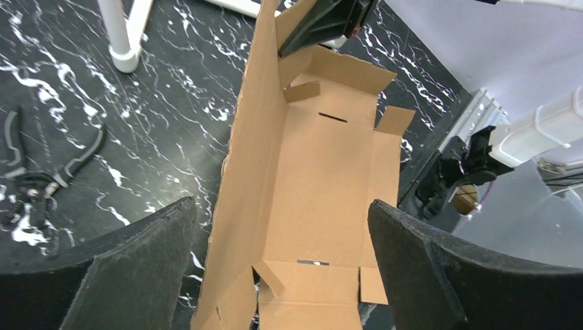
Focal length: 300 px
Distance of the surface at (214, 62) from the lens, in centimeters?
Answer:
53.7 centimeters
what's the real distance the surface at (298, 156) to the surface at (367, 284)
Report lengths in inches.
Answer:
10.1 inches
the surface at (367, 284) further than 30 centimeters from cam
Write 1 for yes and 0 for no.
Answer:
1
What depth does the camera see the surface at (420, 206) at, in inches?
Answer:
23.9 inches
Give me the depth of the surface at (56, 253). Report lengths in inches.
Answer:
15.3 inches
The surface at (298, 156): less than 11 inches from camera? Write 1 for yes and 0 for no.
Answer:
0
